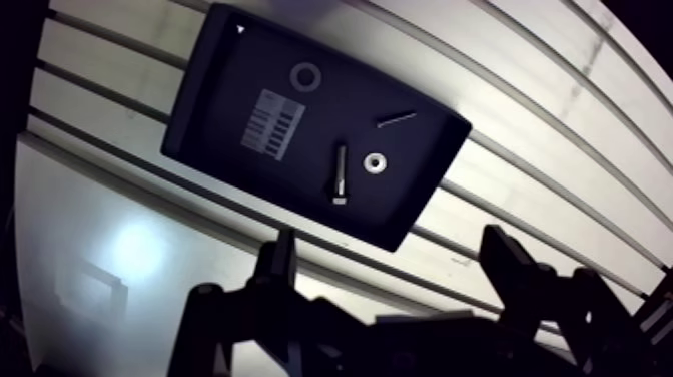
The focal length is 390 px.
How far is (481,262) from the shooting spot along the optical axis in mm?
167

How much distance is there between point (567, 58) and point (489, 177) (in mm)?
131

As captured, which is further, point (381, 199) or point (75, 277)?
point (75, 277)

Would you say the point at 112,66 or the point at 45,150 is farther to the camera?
the point at 45,150

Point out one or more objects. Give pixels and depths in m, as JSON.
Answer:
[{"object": "small washer", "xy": [376, 161], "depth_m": 0.309}, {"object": "thin pin", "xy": [397, 118], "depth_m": 0.290}]

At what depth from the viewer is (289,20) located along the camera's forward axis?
10.57 inches

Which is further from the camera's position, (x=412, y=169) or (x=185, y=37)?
(x=412, y=169)

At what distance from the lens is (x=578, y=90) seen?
0.280 m

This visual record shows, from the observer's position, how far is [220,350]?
96mm

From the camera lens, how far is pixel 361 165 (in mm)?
311

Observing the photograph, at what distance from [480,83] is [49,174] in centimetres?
40.6

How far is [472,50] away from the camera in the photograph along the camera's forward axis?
0.273 metres

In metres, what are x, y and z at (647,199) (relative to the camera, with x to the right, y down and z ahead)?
(0.380, 0.008, 0.330)

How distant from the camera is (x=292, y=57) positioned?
276mm

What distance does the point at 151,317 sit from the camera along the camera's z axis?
38.7 cm

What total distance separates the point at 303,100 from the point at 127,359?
40.2 centimetres

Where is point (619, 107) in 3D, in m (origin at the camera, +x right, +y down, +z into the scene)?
(0.288, -0.082, 0.284)

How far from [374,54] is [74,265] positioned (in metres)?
0.375
